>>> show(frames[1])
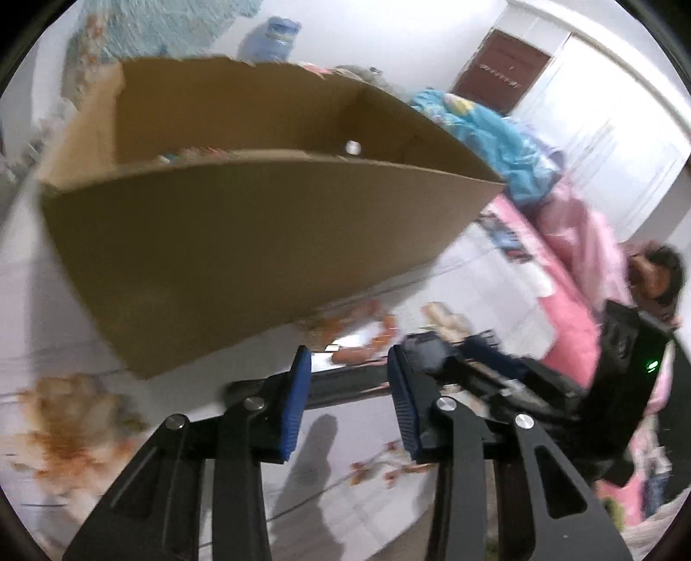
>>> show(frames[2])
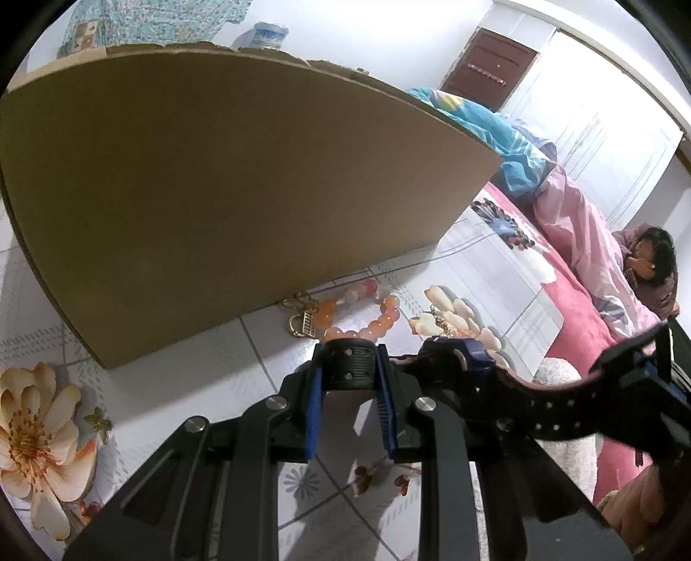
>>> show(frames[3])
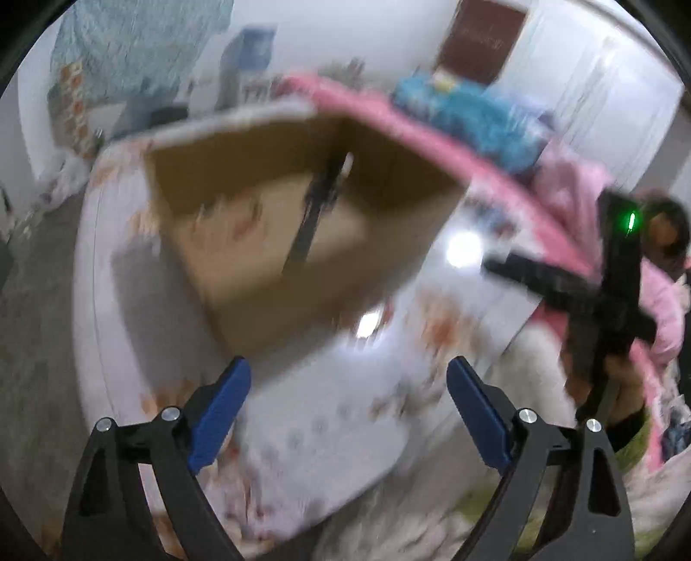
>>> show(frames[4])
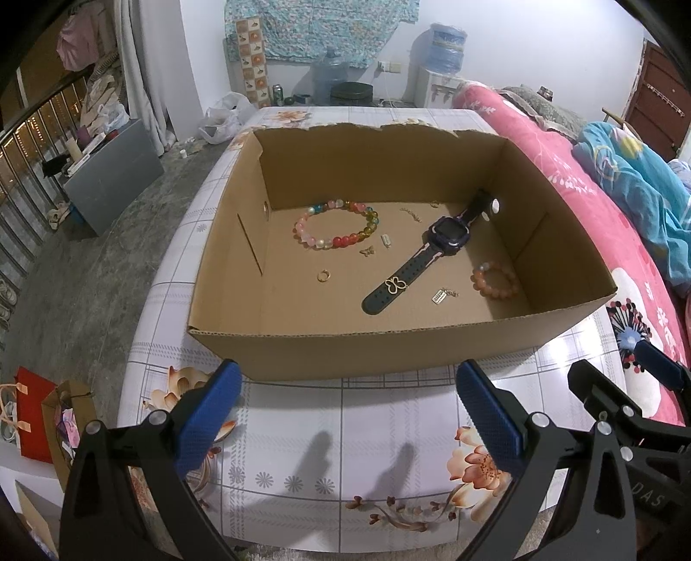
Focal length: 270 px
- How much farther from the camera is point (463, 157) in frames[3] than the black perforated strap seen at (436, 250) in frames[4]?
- 32.4 centimeters
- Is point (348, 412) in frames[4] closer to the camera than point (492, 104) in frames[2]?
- yes
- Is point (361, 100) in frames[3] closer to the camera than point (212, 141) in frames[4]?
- yes
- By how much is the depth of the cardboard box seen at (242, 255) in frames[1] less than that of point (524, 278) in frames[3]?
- 7.2 centimeters
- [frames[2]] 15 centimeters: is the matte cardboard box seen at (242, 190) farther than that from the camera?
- no
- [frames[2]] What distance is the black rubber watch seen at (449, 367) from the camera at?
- roughly 10.4 centimeters
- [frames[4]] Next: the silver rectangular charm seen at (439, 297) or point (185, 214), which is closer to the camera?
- the silver rectangular charm seen at (439, 297)
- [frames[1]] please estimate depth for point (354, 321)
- roughly 18.0 centimeters
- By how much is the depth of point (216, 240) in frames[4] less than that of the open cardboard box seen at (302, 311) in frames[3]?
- 6.6 centimeters
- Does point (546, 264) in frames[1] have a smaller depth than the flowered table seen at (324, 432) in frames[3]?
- no
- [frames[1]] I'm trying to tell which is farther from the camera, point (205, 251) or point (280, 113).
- point (280, 113)
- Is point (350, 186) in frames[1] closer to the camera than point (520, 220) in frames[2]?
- yes
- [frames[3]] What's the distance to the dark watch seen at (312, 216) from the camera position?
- roughly 34.0 centimeters
